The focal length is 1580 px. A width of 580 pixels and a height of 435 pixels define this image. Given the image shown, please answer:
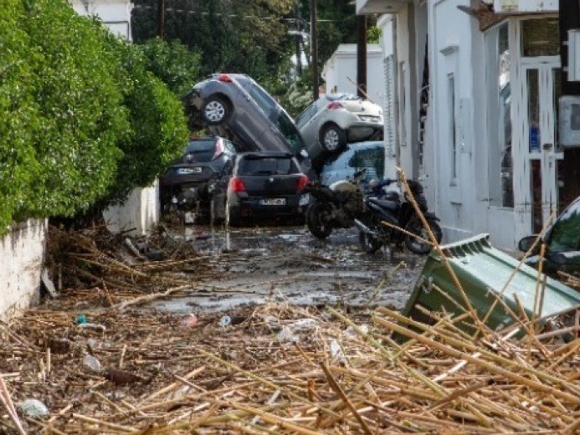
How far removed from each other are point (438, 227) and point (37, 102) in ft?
35.7

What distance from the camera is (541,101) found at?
2238cm

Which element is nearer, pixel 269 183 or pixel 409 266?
pixel 409 266

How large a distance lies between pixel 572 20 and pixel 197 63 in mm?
29280

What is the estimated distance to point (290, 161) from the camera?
32.7m

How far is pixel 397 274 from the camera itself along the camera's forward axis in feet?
65.7

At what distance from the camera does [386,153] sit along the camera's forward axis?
35.5 m

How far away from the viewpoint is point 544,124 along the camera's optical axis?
22.4 meters

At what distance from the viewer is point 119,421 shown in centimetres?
523

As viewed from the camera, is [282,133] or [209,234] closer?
[209,234]

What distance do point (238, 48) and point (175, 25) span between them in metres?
3.48

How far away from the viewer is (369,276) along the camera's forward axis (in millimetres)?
19841

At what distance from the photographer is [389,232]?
24041 millimetres

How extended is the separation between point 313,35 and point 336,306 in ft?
147

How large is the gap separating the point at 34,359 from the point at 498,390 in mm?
7597

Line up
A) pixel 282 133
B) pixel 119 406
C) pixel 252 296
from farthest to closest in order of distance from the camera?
pixel 282 133, pixel 252 296, pixel 119 406

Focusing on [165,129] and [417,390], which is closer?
[417,390]

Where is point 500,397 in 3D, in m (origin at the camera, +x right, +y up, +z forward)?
(0.61, -0.52, 4.57)

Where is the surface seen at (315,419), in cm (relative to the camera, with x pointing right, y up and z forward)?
(7, -57, 447)

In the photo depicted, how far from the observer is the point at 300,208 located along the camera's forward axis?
32389mm

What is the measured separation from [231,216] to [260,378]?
90.2ft

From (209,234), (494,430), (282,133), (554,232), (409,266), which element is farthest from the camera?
(282,133)

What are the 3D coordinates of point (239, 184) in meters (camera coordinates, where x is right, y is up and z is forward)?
(-1.03, 0.68, 32.23)
